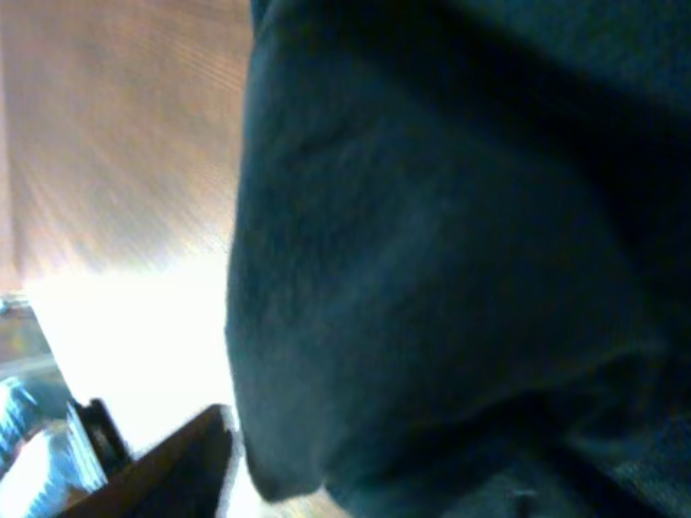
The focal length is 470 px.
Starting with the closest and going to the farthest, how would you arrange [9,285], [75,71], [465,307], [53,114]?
[465,307] < [75,71] < [53,114] < [9,285]

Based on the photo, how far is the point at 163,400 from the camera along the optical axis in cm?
29.9

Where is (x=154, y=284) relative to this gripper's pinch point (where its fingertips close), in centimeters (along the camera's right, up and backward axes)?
(-11.8, 1.9, -19.0)

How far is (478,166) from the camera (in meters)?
0.070

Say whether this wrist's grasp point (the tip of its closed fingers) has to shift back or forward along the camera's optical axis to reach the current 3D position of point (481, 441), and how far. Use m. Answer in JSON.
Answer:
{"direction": "back", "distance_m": 0.021}

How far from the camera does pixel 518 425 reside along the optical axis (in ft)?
0.246

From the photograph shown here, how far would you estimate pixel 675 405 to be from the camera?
83mm

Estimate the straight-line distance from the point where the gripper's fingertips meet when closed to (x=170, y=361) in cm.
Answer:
21.6

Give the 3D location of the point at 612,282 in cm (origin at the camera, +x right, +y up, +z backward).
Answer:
(3.9, -0.3, -6.7)

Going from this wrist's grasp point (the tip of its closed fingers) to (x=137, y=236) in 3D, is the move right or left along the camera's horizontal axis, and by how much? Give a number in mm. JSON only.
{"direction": "left", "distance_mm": 133}

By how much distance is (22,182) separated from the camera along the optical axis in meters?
0.539

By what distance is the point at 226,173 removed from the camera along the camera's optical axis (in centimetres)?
20.7

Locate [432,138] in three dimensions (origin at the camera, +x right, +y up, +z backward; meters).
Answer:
(0.014, 0.019, -0.073)

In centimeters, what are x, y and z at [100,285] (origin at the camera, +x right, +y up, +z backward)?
(-19.0, -2.1, -36.8)

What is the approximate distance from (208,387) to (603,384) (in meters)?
0.215

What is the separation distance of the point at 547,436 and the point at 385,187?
4.8 cm

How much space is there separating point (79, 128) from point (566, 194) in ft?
1.249

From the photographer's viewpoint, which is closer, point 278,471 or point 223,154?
point 278,471

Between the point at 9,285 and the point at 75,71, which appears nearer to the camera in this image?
the point at 75,71

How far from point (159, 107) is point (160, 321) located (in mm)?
124

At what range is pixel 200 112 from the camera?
0.218 metres

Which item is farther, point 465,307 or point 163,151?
point 163,151

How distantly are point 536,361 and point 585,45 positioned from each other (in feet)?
0.214

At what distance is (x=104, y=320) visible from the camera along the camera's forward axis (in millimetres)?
369

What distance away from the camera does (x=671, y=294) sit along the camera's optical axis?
0.083 metres

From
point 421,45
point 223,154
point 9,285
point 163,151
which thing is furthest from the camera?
point 9,285

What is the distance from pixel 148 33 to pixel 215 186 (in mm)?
103
